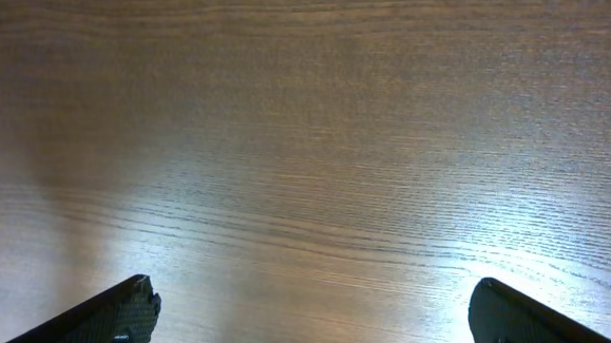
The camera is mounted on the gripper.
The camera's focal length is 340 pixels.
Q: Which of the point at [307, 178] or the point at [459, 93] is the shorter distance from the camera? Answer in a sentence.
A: In the comparison between the point at [307, 178] and the point at [459, 93], the closer to the camera is the point at [459, 93].
